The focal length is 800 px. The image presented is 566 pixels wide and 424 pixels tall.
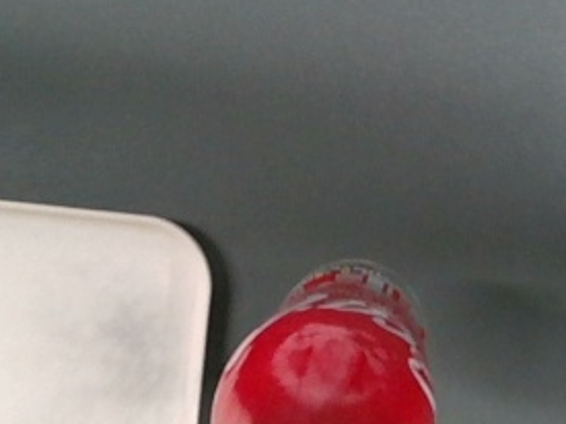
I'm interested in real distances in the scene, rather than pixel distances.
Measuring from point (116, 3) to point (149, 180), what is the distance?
8.9cm

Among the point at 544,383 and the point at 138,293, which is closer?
the point at 544,383

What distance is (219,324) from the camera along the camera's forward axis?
0.396 meters

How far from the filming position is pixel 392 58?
1.256ft

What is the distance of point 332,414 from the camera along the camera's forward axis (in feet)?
0.480

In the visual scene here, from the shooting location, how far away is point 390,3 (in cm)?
38.3

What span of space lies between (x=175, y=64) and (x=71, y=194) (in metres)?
0.083

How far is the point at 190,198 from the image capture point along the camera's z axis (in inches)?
15.61

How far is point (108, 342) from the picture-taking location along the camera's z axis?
0.403 meters

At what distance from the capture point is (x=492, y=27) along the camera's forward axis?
0.376 m

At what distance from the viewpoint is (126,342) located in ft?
1.317

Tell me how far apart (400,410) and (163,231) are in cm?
25.7

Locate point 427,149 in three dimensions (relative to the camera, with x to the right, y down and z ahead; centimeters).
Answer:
(7.0, -3.0, 38.1)

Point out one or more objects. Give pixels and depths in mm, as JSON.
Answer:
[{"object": "coke bottle", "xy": [320, 396], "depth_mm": 150}]

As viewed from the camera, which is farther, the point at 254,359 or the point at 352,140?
the point at 352,140

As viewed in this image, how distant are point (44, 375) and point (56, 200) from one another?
3.46 inches

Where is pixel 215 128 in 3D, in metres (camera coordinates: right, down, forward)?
(-0.033, -0.041, 0.394)
